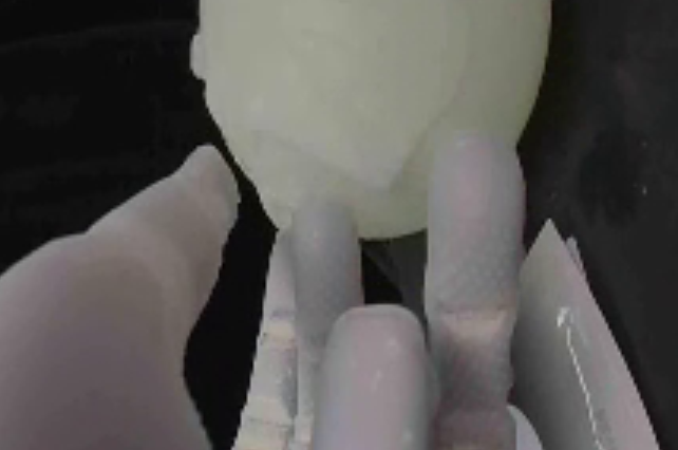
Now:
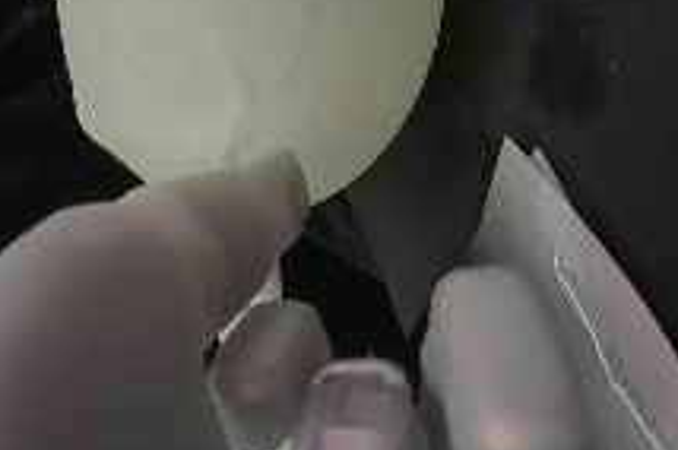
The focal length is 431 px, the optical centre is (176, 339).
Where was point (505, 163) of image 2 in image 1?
[543, 240]
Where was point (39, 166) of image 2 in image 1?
[83, 108]
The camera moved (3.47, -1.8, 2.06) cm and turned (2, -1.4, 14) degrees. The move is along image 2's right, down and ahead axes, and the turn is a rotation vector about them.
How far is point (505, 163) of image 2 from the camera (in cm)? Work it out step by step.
In image 1: (543, 240)
Lens distortion: too large to triangulate
Depth ≈ 13.2 cm
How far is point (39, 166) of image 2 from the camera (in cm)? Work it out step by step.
In image 1: (83, 108)
Lens distortion: too large to triangulate
Depth ≈ 106.7 cm
